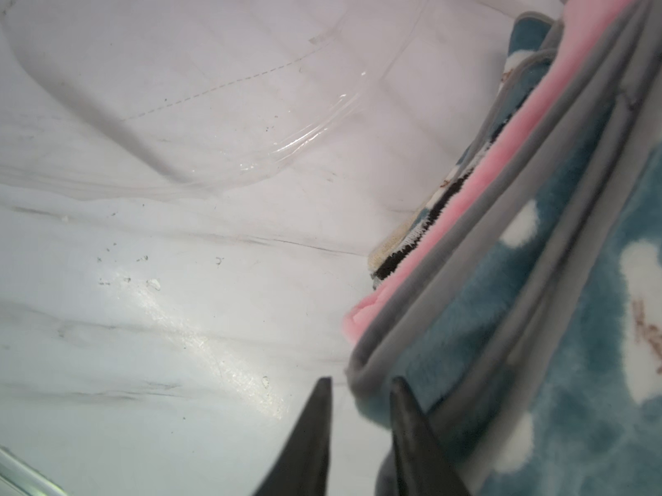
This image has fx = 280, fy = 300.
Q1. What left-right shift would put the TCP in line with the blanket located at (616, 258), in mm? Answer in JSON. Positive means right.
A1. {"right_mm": 95}

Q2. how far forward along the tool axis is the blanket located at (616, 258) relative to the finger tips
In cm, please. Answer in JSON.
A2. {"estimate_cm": 2.8}

